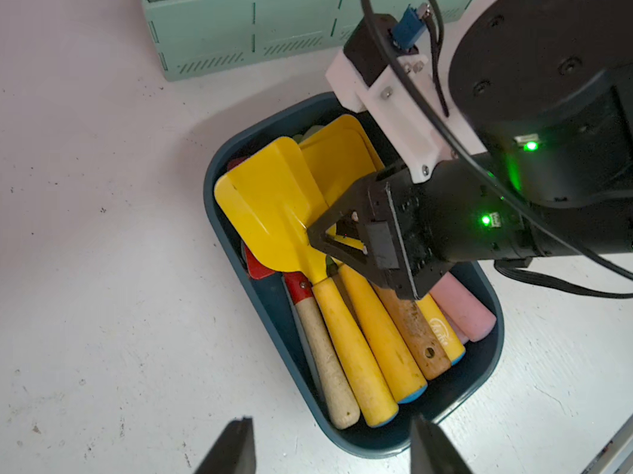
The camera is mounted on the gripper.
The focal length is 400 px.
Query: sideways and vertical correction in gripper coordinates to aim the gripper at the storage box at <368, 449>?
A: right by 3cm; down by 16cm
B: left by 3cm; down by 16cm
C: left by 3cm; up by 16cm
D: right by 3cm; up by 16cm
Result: A: right by 3cm; down by 16cm
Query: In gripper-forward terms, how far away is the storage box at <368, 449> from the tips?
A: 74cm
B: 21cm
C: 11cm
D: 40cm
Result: C: 11cm
